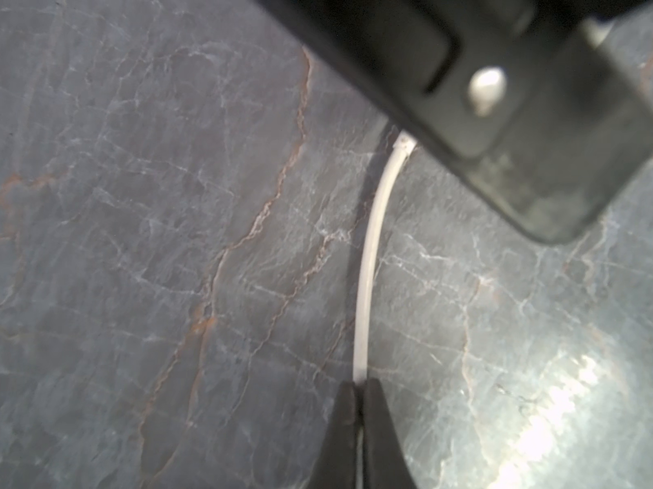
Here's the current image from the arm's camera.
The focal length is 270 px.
What is the depth value of the grey marbled table at pixel (127, 212)? The grey marbled table at pixel (127, 212) sits about 11.6 cm away.
What is the depth value of the spot at pixel (500, 289)? The spot at pixel (500, 289) sits about 9.0 cm away.
What is the depth value of the spot at pixel (566, 411)? The spot at pixel (566, 411) sits about 8.5 cm away.
What is the depth value of the spot at pixel (144, 428)? The spot at pixel (144, 428) sits about 11.1 cm away.
What is the depth value of the spot at pixel (435, 422)? The spot at pixel (435, 422) sits about 9.2 cm away.
What is the depth value of the spot at pixel (525, 465)? The spot at pixel (525, 465) sits about 8.7 cm away.
how far away is the spot at pixel (449, 344) from the camera in this shot Around 9.2 cm.
Where along the depth axis is the spot at pixel (618, 393), counting from the camera? 8.2 cm from the camera.
